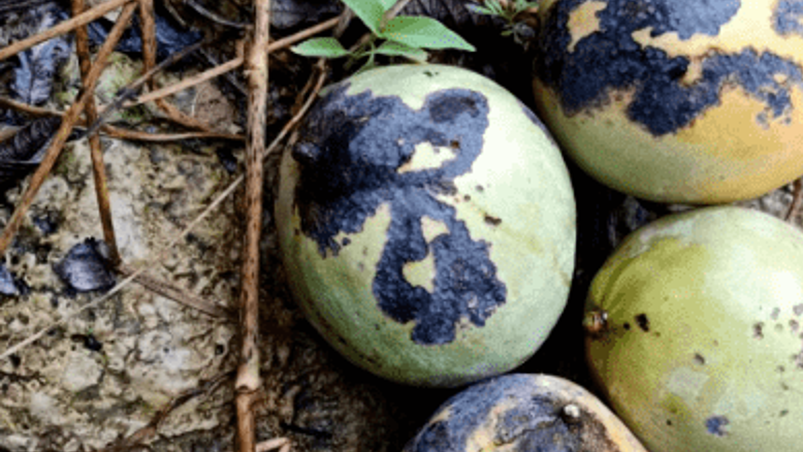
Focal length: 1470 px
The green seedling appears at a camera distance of 0.368m.
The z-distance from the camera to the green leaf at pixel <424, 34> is 0.365m.
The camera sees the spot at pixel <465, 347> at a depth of 0.358m.
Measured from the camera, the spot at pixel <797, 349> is 0.361m away.
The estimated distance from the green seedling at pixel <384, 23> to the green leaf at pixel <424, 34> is 0.011m.
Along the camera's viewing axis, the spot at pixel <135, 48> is 0.390m out.
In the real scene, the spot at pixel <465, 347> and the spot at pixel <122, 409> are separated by 0.096m, point to point.
